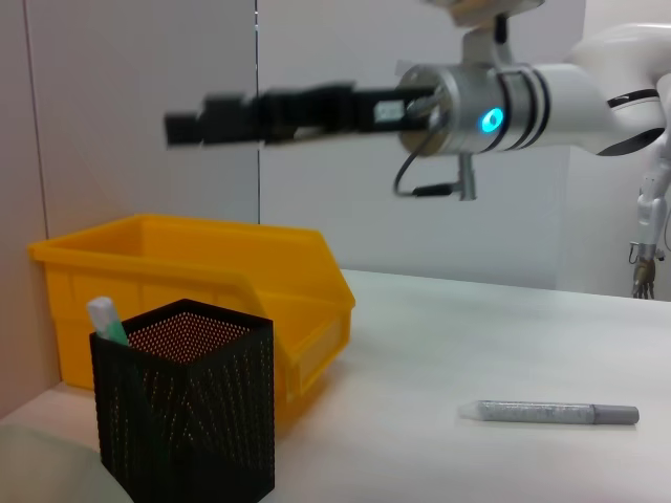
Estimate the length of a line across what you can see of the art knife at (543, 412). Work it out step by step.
Physical span ≈ 12.8 cm
Edge pixels: (459, 410), (638, 416)
Span in the image = √((638 - 459)² + (416 - 410)²) = 179 px
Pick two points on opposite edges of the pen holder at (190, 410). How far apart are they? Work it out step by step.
Physical span ≈ 9.8 cm
Edge pixels: (95, 399), (274, 399)
Span in the image = 274 - 95 = 179 px
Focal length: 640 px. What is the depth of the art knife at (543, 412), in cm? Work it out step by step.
Distance from the camera = focal length · physical span / span in the image = 640 · 12.8 / 179 = 45.8 cm
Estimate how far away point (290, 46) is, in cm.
82.5
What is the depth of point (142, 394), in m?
0.330
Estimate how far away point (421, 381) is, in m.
0.542
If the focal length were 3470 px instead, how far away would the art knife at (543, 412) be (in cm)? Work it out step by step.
Distance from the camera = focal length · physical span / span in the image = 3470 · 12.8 / 179 = 248.1 cm
